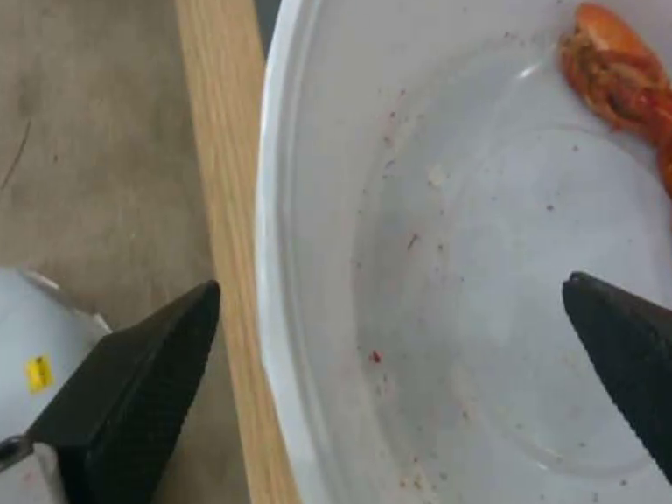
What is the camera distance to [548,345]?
7.05 inches

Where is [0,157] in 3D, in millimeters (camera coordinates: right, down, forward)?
(-798, -169, 1040)

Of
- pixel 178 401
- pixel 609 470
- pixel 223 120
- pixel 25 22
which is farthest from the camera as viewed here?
pixel 25 22

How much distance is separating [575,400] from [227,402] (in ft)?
2.871

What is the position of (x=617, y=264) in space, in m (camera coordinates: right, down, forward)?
(0.128, 0.004, 0.185)

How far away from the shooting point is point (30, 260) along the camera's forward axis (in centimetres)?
98.8

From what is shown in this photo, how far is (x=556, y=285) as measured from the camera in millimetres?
184

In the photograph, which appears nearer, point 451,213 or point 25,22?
point 451,213

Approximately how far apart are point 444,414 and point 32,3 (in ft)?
4.503

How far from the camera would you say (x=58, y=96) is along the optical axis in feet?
3.519

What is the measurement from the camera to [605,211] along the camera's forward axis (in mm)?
191

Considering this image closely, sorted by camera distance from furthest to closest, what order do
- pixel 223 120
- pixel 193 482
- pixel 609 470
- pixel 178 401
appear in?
1. pixel 193 482
2. pixel 223 120
3. pixel 609 470
4. pixel 178 401

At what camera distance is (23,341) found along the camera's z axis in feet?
2.273

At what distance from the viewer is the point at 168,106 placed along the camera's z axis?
3.497 feet

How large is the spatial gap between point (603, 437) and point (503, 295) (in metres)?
0.059

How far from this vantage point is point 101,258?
991 millimetres

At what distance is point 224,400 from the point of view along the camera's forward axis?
37.58 inches

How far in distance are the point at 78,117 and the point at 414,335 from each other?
1.135 meters

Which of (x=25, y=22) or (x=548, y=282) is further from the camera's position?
(x=25, y=22)

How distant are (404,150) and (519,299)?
0.233 feet

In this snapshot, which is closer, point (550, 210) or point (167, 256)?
point (550, 210)

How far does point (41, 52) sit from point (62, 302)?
1.981 ft

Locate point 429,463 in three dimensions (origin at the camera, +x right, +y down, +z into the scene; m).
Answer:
(0.038, 0.065, 0.172)
